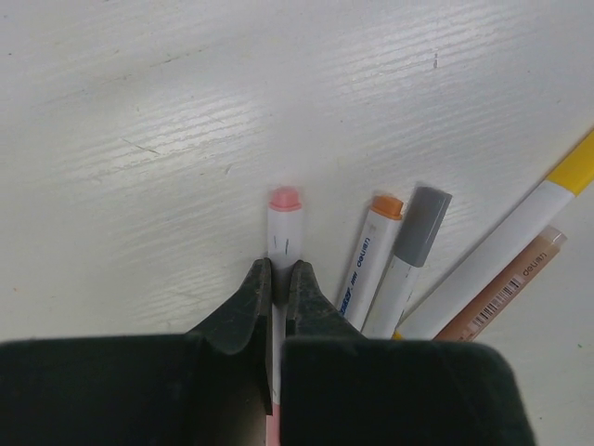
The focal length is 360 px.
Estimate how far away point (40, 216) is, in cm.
14.2
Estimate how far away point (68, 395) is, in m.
0.031
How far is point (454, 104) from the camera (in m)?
0.134
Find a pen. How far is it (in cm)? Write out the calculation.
Position in the image: (430, 203)
Endpoints: (391, 258), (420, 270)
Size in pixels = √((420 − 391)² + (270 − 258)²) = 31 px
Real size ≈ 1.3 cm
Distance = focal length × real size ÷ size in pixels = 360 × 1.3 ÷ 31 = 15.1 cm
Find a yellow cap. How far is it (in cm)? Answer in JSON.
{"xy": [574, 174], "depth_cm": 13.5}
